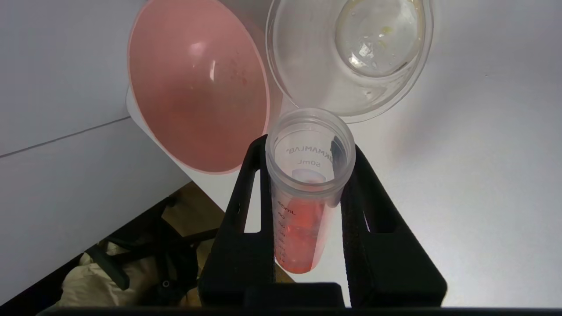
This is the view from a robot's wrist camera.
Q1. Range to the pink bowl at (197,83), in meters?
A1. 0.302

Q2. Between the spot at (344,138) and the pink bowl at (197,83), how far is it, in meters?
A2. 0.235

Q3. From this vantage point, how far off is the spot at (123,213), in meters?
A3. 0.657

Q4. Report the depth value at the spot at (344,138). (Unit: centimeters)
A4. 10.7

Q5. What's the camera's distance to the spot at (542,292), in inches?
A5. 9.3

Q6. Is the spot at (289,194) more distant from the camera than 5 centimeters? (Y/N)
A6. Y

